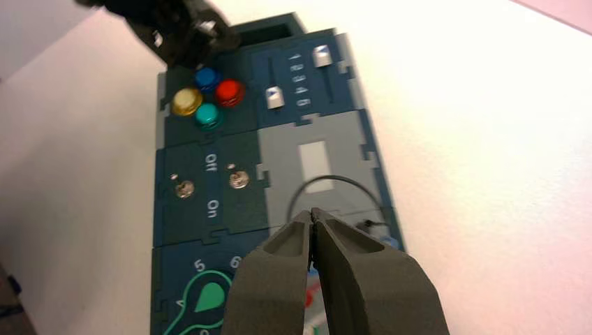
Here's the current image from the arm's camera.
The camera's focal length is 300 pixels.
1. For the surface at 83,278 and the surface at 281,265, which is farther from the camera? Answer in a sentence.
Of the surface at 83,278 and the surface at 281,265, the camera is farther from the surface at 83,278.
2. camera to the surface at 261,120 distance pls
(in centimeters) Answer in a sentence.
The z-distance from the camera to the surface at 261,120 is 29.6 centimeters.
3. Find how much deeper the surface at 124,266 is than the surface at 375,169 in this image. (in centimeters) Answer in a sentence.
The additional distance from the camera to the surface at 124,266, beyond the surface at 375,169, is 8.6 centimeters.
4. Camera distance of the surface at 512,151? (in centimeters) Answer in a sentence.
The surface at 512,151 has a depth from the camera of 33.9 centimeters.
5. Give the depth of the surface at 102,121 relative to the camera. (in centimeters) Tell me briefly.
The surface at 102,121 is at a depth of 43.1 centimeters.
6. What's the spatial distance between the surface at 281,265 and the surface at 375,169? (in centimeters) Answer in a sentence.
The distance of the surface at 281,265 from the surface at 375,169 is about 19.9 centimeters.
